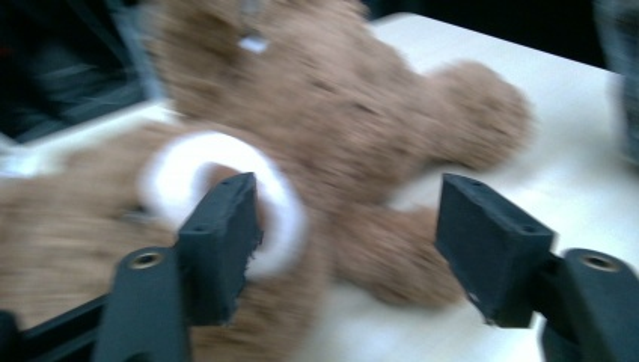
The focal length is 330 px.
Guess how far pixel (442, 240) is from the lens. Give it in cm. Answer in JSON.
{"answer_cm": 10}

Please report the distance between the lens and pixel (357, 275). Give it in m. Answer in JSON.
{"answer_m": 0.20}

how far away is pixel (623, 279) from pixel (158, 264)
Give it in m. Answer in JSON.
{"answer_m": 0.09}

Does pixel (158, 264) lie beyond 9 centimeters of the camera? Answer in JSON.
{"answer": false}

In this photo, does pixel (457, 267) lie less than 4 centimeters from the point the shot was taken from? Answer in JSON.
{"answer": false}

